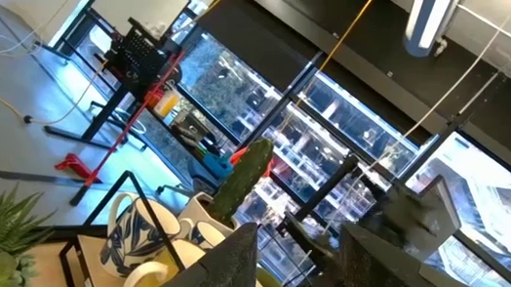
Left or right: where is the mug at pixel (x=134, y=243) relative to the jaws?
=> left
How far back from the lens is the mug at pixel (x=134, y=243) in mm?
=> 449
wrist camera vertical offset from the gripper axis to the mug at pixel (x=134, y=243)
I need it in mm.
=> down: 185
